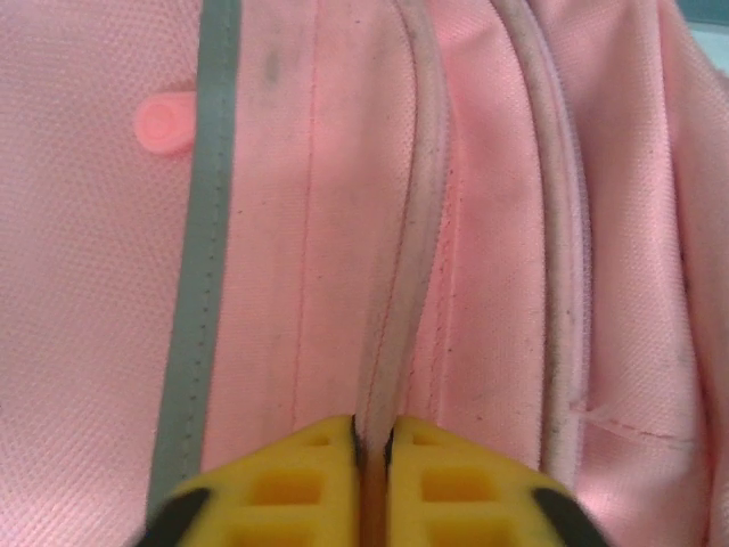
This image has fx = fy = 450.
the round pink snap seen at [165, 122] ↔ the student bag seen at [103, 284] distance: 0.041 m.
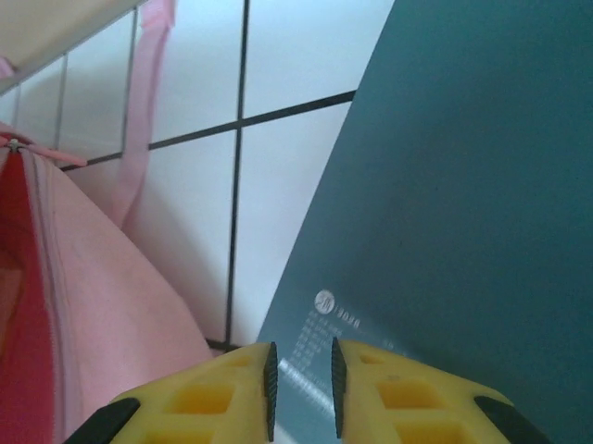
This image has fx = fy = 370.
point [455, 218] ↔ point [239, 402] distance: 0.071 m.
